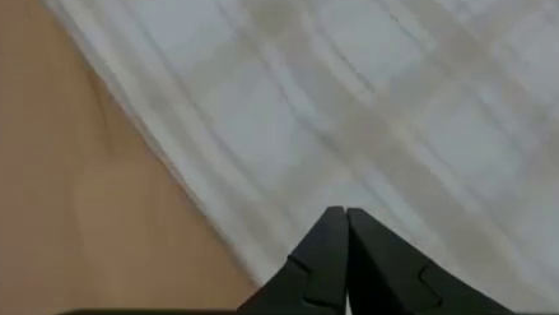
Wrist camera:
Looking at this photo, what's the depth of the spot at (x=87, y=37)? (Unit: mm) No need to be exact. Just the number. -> 211
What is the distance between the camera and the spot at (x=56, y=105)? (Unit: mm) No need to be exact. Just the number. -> 201
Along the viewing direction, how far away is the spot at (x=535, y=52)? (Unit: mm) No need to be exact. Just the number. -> 212
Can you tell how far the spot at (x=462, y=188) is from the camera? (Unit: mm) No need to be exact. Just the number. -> 189
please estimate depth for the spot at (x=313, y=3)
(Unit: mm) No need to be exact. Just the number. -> 218
